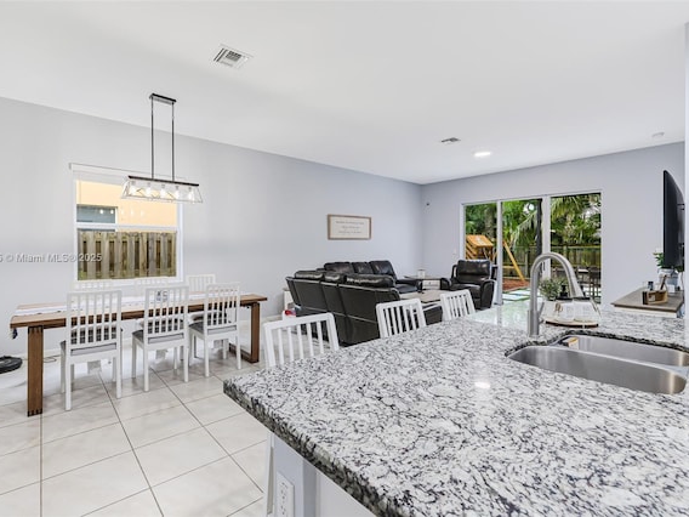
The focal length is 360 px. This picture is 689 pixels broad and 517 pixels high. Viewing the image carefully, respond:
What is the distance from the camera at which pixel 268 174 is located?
5671 mm

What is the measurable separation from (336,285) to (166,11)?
2874 millimetres

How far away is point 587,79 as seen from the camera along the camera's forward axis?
3313mm

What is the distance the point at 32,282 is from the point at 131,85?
2351 millimetres

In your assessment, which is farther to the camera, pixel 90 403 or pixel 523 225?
pixel 523 225

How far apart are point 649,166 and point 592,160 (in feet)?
2.48

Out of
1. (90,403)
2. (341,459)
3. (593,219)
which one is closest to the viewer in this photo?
(341,459)

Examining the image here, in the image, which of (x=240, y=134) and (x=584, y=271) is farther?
(x=584, y=271)

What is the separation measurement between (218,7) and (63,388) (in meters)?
3.16

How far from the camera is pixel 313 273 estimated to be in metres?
4.56

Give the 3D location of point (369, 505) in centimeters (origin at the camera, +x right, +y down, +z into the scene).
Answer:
(4, 38, 56)

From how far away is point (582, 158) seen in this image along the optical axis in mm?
6079

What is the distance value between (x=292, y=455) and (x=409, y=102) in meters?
3.67

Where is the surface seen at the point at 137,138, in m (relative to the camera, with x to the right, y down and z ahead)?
(-2.56, -1.48, 4.40)

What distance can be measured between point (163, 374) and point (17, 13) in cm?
296

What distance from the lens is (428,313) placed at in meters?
4.08

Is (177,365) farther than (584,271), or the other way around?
(584,271)

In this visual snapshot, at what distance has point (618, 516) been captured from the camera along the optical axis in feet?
1.64

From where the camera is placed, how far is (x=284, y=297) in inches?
229

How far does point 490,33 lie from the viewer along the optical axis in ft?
8.49

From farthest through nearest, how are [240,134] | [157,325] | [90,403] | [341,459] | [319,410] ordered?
[240,134] → [157,325] → [90,403] → [319,410] → [341,459]

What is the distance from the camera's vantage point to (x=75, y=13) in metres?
2.30

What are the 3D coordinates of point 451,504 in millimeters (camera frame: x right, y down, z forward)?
(152, 349, 519)
